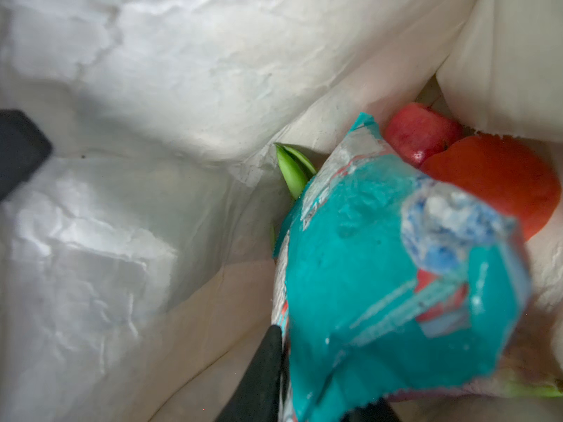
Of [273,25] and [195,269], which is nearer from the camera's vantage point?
[273,25]

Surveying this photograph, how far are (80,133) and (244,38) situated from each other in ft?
0.239

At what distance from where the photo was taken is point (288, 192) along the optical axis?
0.684 feet

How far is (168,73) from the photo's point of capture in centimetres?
8.4

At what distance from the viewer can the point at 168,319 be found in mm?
147

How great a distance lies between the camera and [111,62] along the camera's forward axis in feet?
0.253

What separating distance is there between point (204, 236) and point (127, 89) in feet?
0.292

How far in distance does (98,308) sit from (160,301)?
0.026m

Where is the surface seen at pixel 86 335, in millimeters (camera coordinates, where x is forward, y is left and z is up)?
(119, 87, -52)

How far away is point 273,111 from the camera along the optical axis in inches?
4.57

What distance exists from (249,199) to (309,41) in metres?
0.123

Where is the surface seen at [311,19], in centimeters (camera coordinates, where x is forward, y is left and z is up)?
(7.2, -1.0, 5.7)

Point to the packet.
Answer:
[386, 278]

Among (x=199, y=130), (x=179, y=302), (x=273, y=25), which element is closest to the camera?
(x=273, y=25)

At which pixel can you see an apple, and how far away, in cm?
[418, 131], 14.5 cm

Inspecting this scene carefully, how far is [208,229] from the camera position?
0.161m

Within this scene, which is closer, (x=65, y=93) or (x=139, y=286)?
(x=65, y=93)

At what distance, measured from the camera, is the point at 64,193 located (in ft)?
0.337

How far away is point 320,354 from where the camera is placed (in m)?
0.064
